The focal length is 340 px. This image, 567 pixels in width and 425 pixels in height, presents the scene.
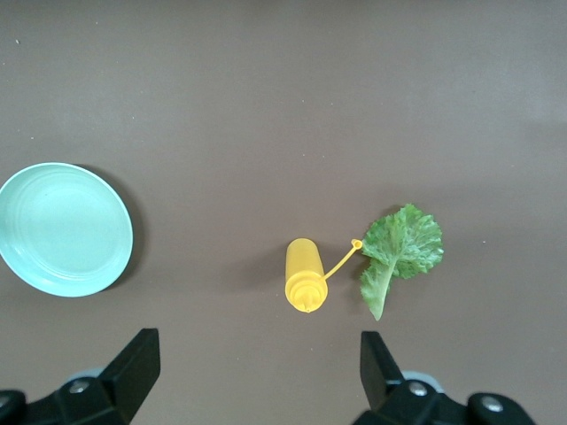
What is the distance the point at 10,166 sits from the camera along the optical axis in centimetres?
49.2

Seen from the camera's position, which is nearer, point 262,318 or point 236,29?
point 236,29

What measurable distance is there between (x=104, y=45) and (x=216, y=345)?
470 mm

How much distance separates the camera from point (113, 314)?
541mm

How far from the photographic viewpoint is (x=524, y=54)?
1.517 feet

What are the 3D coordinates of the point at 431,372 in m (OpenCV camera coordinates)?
(0.241, 0.263, 0.564)

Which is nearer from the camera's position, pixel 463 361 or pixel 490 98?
pixel 490 98

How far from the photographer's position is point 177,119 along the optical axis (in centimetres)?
47.9

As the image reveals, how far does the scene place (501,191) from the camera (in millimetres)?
501

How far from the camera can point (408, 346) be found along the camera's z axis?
554 millimetres

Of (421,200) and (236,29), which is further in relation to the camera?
(421,200)

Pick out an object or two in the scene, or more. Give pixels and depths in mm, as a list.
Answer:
- bottle [303, 275]: 378 mm

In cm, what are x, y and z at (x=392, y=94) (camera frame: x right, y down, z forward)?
(14.8, -16.6, 47.3)

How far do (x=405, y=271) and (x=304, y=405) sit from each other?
0.942 ft

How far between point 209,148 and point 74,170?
0.189 meters

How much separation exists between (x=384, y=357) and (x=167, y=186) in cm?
43.9

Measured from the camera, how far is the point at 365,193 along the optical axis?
1.647ft

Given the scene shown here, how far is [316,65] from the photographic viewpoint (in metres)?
0.465
